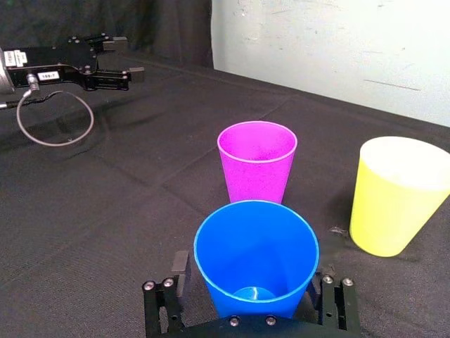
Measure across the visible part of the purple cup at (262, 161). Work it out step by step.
Physical size ≈ 5.3 cm
Edges: (221, 160), (291, 162)
Size in pixels = √((291 - 221)² + (162 - 160)²) = 70 px
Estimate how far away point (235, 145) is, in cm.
25.1
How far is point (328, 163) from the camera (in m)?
0.33
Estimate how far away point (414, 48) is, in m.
0.58
